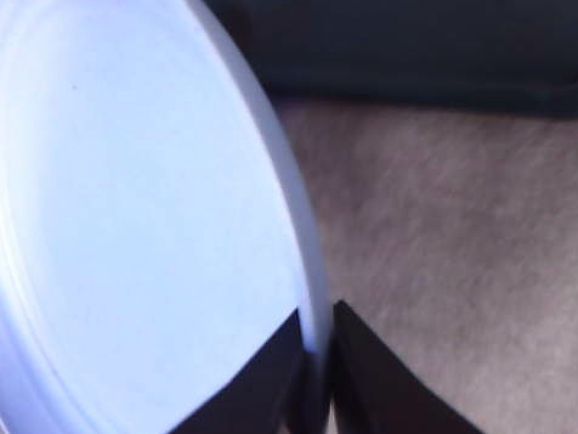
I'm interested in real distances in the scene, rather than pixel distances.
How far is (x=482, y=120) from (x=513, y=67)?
0.079 ft

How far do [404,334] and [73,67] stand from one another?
160 millimetres

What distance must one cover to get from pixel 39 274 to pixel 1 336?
36mm

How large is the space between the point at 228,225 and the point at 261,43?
0.162 metres

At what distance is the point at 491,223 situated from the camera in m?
0.218

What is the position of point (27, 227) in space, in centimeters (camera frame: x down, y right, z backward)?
(0.4, -10.0, -21.7)

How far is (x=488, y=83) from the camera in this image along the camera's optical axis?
0.219m

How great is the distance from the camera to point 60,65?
172 mm

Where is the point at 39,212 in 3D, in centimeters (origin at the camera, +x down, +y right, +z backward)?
(-0.2, -9.2, -20.9)

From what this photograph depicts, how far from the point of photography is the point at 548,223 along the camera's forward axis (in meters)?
0.208

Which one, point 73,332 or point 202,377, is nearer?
point 202,377

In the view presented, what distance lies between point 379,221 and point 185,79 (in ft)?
0.421

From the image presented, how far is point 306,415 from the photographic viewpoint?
10.1cm

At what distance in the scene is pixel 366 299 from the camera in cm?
23.9

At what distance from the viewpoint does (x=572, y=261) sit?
0.665 feet

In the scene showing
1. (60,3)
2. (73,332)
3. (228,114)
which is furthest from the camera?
(73,332)

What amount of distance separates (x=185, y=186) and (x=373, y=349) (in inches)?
2.96

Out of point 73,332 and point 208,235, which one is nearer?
point 208,235

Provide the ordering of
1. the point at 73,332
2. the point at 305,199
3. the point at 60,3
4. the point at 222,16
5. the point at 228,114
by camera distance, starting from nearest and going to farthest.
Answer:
the point at 305,199 → the point at 228,114 → the point at 60,3 → the point at 73,332 → the point at 222,16

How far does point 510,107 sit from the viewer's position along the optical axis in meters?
0.213

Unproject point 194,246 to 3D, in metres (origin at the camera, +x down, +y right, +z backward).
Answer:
(0.008, -0.026, -0.154)

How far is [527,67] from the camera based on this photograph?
21.3cm
